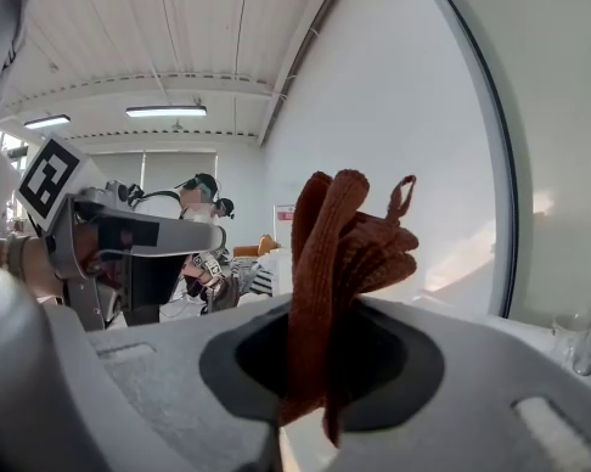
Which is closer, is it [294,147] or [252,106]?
[294,147]

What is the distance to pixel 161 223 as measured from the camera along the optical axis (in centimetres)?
13.3

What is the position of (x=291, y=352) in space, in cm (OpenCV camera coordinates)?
(-0.3, 5.1, 7.7)

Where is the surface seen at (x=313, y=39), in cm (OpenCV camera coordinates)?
(11.1, -189.9, 117.1)

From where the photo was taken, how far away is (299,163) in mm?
1663

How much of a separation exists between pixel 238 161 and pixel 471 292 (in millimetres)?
4105

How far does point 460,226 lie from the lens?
1.283 ft

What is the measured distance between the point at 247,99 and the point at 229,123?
2.934 feet

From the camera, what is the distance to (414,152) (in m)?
0.50

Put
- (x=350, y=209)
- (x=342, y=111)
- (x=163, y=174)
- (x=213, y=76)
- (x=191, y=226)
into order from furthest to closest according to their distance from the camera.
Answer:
(x=163, y=174), (x=213, y=76), (x=342, y=111), (x=191, y=226), (x=350, y=209)

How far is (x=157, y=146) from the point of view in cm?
303.4

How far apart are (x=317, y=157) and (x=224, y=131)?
314.5cm

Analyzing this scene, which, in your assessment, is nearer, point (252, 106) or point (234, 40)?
point (234, 40)

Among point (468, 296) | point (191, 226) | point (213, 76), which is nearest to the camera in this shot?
point (191, 226)

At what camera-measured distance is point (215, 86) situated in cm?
183.1

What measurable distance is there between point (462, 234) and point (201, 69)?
114.98 inches

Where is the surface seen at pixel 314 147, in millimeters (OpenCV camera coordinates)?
(138, -686, 1314)

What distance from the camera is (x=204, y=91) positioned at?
1840 millimetres

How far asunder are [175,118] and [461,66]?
3.91 meters

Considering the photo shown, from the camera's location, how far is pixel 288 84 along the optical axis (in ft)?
6.31

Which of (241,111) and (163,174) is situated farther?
(163,174)

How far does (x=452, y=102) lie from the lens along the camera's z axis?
1.064 ft

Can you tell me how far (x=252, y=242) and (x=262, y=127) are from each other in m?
2.35
